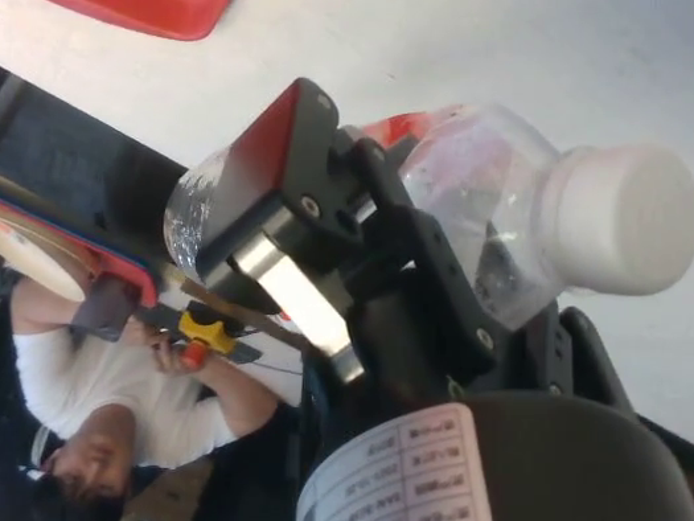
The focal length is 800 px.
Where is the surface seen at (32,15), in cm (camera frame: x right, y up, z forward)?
(-21.7, 16.9, 55.8)

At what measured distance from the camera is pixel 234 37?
487 mm

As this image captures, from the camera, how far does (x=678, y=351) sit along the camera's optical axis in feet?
2.14

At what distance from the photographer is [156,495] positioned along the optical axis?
340.0cm

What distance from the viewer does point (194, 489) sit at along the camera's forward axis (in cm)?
346.9

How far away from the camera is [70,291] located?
1351 millimetres

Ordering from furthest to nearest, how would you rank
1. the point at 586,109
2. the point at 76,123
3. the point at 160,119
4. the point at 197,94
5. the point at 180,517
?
the point at 180,517
the point at 76,123
the point at 160,119
the point at 197,94
the point at 586,109

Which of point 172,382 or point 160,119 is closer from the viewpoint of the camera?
point 160,119

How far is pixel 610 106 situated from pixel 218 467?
3.27 meters

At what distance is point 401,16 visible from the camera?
412 millimetres

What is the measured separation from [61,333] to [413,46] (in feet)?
5.39

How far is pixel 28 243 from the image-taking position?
1.27 meters

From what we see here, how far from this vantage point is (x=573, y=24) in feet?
1.22

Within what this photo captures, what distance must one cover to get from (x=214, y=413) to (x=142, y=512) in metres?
1.65

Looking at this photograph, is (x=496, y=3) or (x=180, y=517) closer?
(x=496, y=3)

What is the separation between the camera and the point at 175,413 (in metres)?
1.98

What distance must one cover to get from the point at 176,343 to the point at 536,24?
142.7 cm

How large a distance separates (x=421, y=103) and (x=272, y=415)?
5.257 feet

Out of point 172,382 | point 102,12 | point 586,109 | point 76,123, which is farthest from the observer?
point 172,382

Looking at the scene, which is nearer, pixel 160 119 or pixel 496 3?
pixel 496 3

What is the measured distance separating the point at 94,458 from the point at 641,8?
1.70 metres

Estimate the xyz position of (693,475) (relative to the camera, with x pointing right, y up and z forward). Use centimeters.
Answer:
(48.3, -30.1, 113.7)

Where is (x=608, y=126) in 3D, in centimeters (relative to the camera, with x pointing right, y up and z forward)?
(13.6, 7.0, 42.8)
